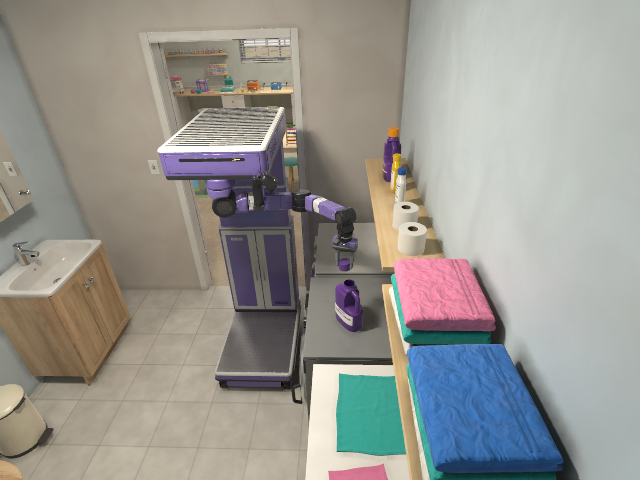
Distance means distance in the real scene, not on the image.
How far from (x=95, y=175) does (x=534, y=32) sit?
308.7cm

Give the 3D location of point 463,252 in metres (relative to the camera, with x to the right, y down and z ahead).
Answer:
(0.498, 0.043, 1.348)

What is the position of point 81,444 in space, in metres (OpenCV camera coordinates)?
(-1.449, 1.243, 2.363)

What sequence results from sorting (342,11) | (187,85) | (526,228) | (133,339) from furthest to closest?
(187,85) → (133,339) → (342,11) → (526,228)

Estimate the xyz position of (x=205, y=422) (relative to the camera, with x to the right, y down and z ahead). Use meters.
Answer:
(-0.725, 1.155, 2.460)

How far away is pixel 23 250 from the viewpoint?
97.46 inches

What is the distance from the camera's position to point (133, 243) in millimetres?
3338

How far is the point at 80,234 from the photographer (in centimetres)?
319.3

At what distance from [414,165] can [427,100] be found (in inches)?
16.49

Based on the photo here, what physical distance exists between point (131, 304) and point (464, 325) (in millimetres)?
3192

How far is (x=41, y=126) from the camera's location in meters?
2.78

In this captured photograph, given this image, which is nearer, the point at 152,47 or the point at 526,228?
the point at 526,228

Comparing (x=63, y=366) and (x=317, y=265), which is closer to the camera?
(x=317, y=265)

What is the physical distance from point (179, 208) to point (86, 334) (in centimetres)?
111.9

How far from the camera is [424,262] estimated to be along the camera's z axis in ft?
3.99

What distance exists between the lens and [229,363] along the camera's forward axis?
2.61 m

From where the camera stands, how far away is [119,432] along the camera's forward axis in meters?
2.42

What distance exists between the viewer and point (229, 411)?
8.271 ft

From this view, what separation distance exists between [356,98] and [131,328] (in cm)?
252.1

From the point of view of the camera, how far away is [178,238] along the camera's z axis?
329.1 centimetres

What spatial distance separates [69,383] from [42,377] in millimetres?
220

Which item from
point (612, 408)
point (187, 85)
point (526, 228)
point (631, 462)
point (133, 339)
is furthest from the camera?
point (187, 85)

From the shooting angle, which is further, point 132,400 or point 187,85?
point 187,85
